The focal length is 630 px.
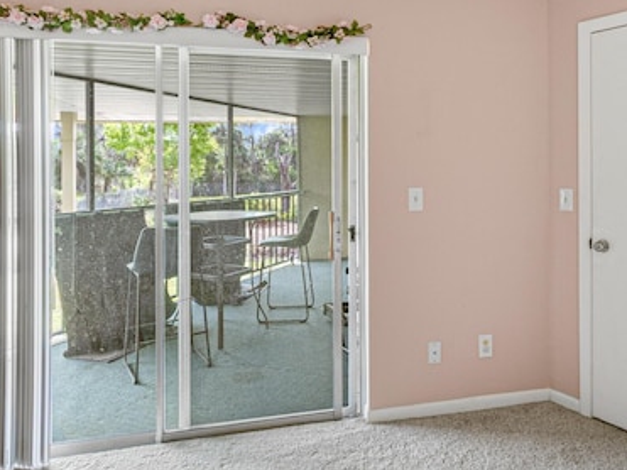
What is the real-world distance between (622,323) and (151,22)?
8.85 ft

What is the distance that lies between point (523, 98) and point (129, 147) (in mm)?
2084

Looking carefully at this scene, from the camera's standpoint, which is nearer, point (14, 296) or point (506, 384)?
point (14, 296)

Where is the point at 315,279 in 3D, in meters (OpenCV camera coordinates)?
(0.02, 0.23, 3.35)

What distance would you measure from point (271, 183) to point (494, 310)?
55.8 inches

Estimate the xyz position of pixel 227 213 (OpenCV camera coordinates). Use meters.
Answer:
(-0.42, -0.11, 3.20)

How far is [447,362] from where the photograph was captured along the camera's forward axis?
3.41 m

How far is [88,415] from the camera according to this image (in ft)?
10.5

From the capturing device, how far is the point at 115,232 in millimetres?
3107

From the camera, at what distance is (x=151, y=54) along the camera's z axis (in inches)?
119

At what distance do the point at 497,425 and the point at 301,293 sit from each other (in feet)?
4.01

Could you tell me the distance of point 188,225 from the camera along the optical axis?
3145 mm

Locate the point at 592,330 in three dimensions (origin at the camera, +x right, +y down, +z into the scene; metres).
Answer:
(1.48, 0.51, 3.21)

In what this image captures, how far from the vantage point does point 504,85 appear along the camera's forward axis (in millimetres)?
3331

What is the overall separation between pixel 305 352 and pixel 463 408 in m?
0.93

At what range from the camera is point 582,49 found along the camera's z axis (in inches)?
122

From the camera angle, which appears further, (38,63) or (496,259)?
(496,259)

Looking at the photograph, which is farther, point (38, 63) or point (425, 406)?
point (425, 406)

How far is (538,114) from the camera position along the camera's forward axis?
11.1ft

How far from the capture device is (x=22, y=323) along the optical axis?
116 inches

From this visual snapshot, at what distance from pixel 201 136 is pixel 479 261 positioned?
161cm
